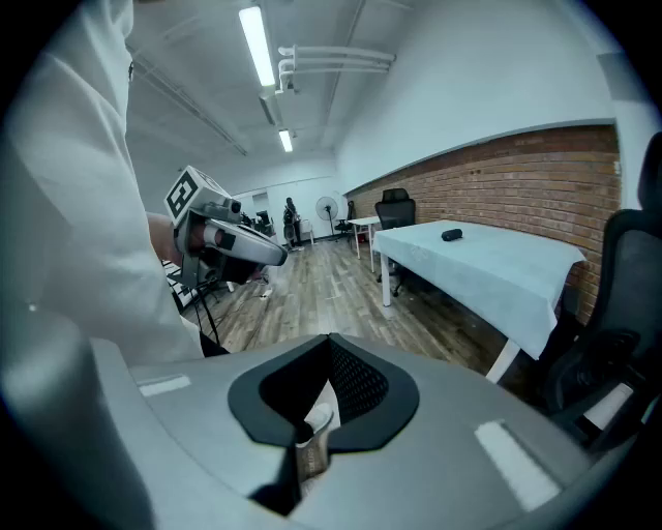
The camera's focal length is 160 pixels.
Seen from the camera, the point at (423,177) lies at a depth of 159 centimetres.
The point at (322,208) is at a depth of 497 centimetres.
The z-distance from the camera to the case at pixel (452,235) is 74 centimetres.
